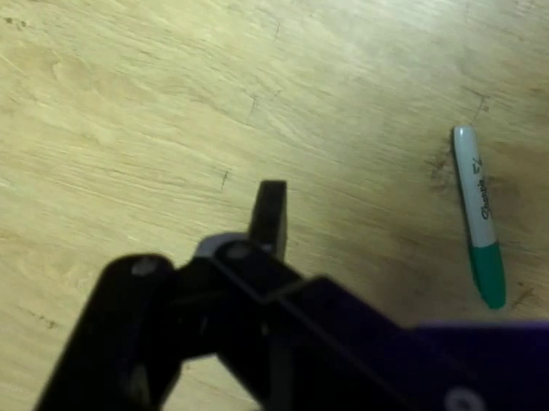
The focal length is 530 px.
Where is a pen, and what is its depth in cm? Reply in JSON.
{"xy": [480, 229], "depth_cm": 37.1}
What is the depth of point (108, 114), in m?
0.412
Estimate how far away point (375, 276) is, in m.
0.412
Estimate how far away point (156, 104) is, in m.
0.404
